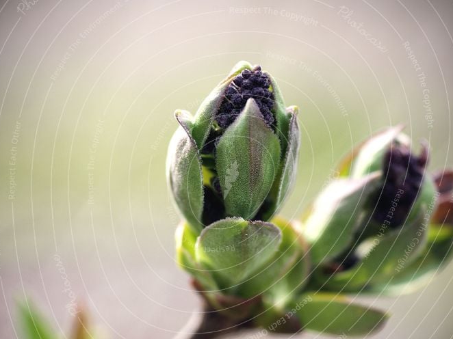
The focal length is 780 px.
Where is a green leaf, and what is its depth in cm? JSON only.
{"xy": [247, 163], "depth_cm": 8.2}
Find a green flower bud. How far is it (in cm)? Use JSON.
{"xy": [235, 152], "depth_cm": 8.1}
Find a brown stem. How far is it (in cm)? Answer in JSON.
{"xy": [205, 335], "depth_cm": 9.7}
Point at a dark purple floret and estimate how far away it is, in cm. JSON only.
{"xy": [399, 184], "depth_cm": 9.6}
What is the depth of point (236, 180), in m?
0.083
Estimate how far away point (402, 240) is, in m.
0.096
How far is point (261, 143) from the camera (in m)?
0.081
